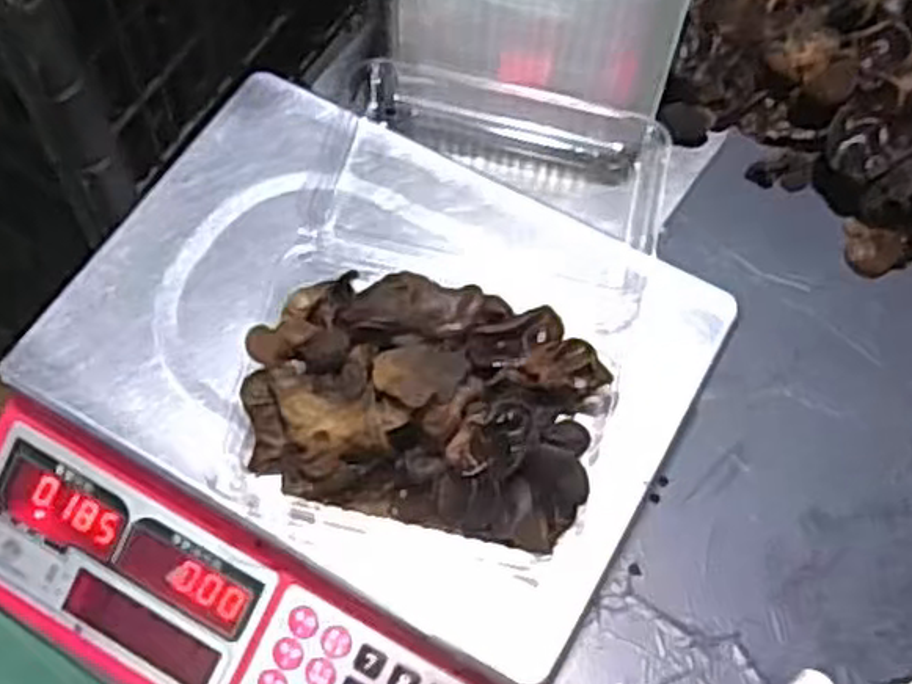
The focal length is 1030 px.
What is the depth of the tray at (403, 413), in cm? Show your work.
Endpoints: (245, 350), (590, 433)
True size: about 15.5 cm
Size in pixels = sqrt((590 - 245)^2 + (433 - 350)^2) = 355 px
Depth = focal length * true size / size in pixels = 1030 * 15.5 / 355 = 45.0 cm
